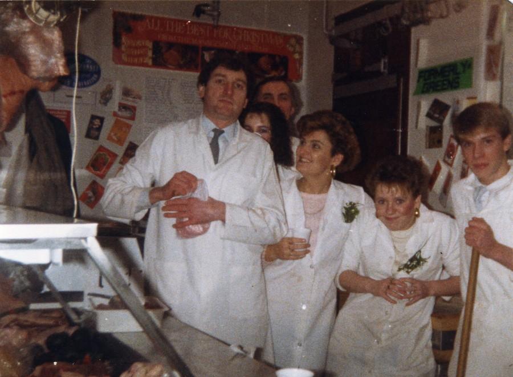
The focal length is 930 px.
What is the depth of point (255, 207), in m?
3.374
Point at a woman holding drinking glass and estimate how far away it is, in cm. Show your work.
Location: (324, 245)
Endpoints: (292, 366), (331, 113)
Size in pixels = √((331 - 292)² + (366 - 113)²) = 256 px
True size ≈ 98.5 cm
Distance from the camera = focal length · true size / size in pixels = 930 · 98.5 / 256 = 357.8 cm
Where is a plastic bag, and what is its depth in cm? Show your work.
Location: (198, 227)
Endpoints: (189, 238), (203, 179)
Size in pixels = √((203 - 189)² + (238 - 179)²) = 61 px
True size ≈ 21.3 cm
Distance from the camera = focal length · true size / size in pixels = 930 · 21.3 / 61 = 324.7 cm
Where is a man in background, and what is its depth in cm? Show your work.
Location: (215, 223)
Endpoints: (203, 68), (215, 335)
Size in pixels = √((215 - 203)² + (335 - 68)²) = 267 px
True size ≈ 95.4 cm
Distance from the camera = focal length · true size / size in pixels = 930 · 95.4 / 267 = 332.3 cm
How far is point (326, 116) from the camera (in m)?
3.627
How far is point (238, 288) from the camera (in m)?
3.291
